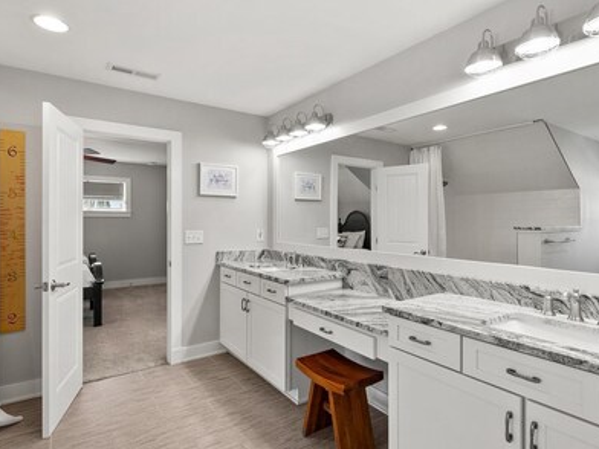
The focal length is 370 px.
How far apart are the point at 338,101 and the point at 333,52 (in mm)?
544

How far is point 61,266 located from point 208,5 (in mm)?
1903

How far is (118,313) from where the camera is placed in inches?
206

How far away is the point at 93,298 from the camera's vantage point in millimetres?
4686

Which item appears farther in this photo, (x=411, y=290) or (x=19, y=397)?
(x=19, y=397)

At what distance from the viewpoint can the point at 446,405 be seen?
1.50 meters

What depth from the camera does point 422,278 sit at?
226 cm

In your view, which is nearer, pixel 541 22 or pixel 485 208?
pixel 541 22

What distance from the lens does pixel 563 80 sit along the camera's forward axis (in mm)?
1588

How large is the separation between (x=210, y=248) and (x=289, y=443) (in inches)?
75.7

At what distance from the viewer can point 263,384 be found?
2.98 metres

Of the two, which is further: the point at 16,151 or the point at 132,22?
the point at 16,151

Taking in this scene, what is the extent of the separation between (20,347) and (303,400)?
214 cm

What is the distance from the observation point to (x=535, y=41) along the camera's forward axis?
153 cm

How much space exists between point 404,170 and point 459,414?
1436 millimetres

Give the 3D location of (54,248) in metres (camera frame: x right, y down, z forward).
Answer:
(-1.53, 0.14, 2.37)

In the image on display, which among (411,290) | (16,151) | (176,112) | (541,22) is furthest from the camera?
(176,112)

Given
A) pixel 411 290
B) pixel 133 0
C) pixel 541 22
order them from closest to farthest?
pixel 541 22, pixel 133 0, pixel 411 290

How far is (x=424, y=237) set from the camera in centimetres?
226

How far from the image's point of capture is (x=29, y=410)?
2.68 meters

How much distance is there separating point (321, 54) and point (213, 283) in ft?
7.56

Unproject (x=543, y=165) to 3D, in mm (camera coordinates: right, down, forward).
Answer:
(1219, -294, 1763)

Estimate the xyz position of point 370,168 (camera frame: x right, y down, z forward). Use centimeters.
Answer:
(53, -41, 264)
